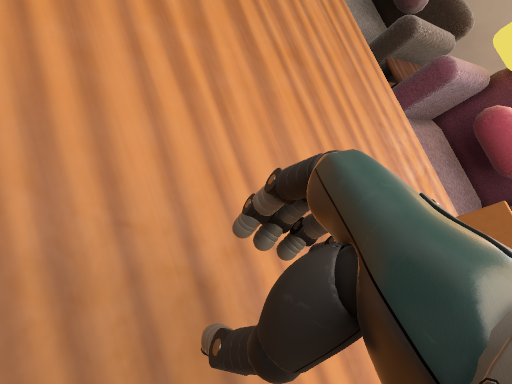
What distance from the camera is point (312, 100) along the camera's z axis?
0.480 metres

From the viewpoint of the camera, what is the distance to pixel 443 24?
1.878 meters

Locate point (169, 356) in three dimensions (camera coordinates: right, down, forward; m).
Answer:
(-0.060, 0.115, 0.233)

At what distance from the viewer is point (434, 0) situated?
189.3 cm

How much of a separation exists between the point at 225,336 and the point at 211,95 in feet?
0.907

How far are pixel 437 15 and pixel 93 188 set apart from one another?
7.344ft

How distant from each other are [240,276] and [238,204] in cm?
6.9

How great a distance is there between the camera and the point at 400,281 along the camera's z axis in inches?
3.03

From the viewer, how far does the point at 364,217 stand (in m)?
0.098

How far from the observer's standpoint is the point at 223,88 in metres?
0.378

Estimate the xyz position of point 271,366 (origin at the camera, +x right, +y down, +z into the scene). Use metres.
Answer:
(0.005, 0.059, 0.114)

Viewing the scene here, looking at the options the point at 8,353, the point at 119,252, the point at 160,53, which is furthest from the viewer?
the point at 160,53

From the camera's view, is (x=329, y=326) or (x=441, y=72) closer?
(x=329, y=326)

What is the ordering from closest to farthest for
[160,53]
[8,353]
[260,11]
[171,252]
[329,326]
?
[329,326], [8,353], [171,252], [160,53], [260,11]

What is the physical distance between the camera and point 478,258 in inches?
2.87

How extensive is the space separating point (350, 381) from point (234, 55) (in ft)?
1.248

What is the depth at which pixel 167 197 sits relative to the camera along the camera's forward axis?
282 millimetres

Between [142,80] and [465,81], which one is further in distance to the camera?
[465,81]

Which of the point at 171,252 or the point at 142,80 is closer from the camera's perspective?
the point at 171,252

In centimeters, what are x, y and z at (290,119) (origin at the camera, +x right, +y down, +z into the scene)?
(4.4, -9.3, 43.0)

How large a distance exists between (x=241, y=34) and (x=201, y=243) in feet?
0.980

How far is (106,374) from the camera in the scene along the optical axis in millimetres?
208
